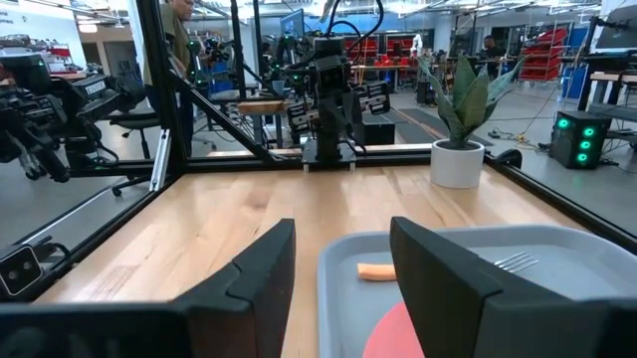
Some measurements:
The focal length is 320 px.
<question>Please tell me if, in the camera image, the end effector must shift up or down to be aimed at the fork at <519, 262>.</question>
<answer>down</answer>
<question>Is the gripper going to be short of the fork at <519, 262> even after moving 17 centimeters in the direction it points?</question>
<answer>Yes</answer>
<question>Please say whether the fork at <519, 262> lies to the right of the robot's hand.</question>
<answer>Yes</answer>
